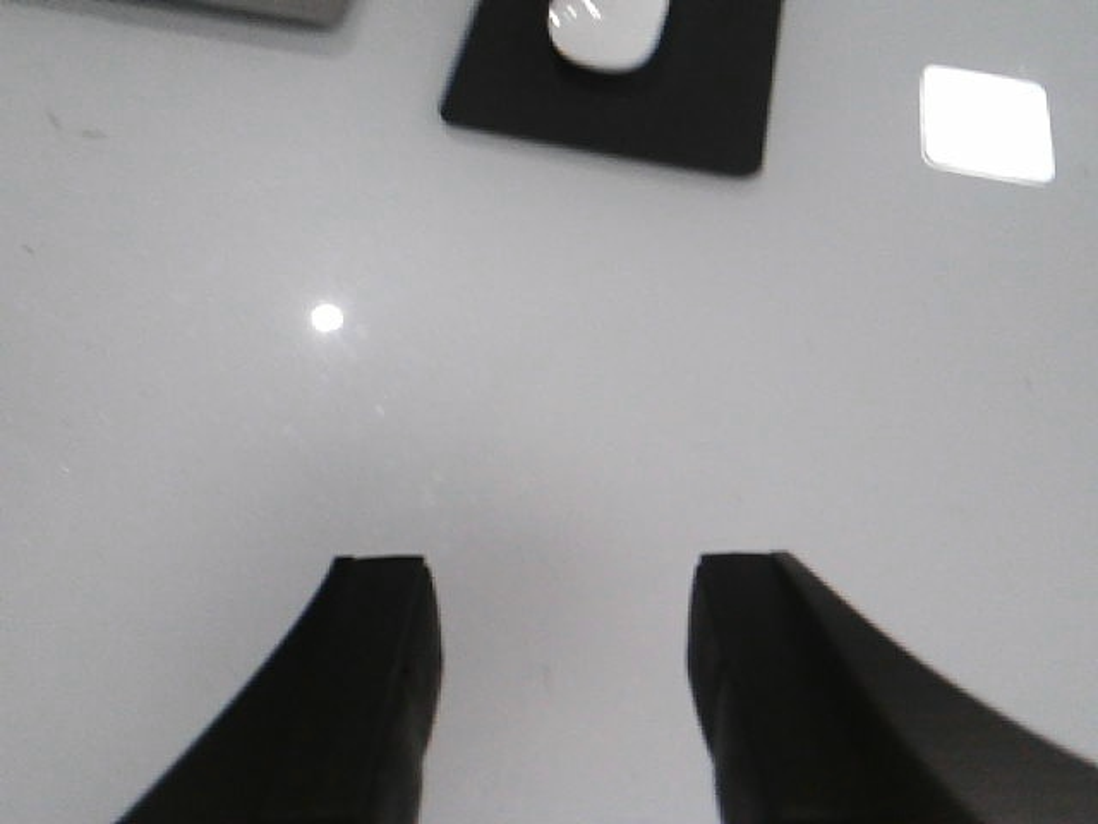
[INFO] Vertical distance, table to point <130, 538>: 0.0 centimetres
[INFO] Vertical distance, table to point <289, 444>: 0.0 centimetres
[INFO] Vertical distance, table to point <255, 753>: 23.8 centimetres
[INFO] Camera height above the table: 32.2 centimetres
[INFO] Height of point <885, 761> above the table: 24.5 centimetres
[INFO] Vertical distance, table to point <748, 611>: 22.4 centimetres
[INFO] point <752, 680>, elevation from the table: 23.2 centimetres
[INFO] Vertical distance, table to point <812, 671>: 23.2 centimetres
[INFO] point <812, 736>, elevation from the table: 23.8 centimetres
